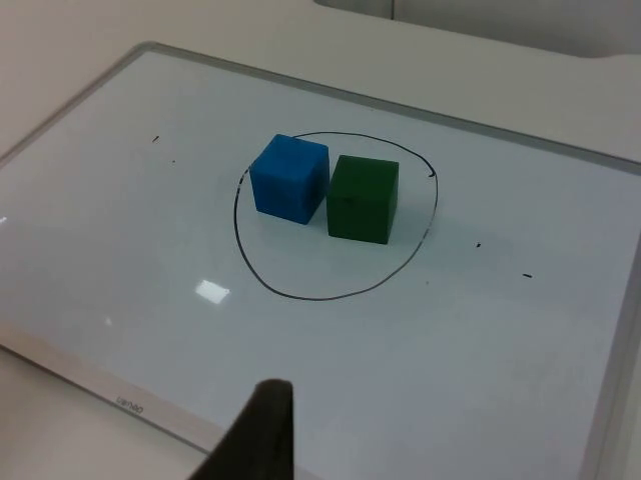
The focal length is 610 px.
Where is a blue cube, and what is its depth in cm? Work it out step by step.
Position in the image: (288, 179)
Endpoints: (277, 217), (299, 139)
Size in pixels = √((299 − 277)² + (217 − 139)²) = 81 px
Physical size ≈ 6.9 cm
Distance from the camera = focal length × physical size ÷ size in pixels = 610 × 6.9 ÷ 81 = 52.0 cm
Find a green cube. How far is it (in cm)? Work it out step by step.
Position in the image: (363, 198)
Endpoints: (356, 240), (367, 158)
Size in pixels = √((367 − 356)² + (240 − 158)²) = 83 px
Physical size ≈ 6.8 cm
Distance from the camera = focal length × physical size ÷ size in pixels = 610 × 6.8 ÷ 83 = 50.0 cm
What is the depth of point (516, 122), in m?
0.607
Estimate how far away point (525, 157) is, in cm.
56.7
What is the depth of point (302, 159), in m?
0.500
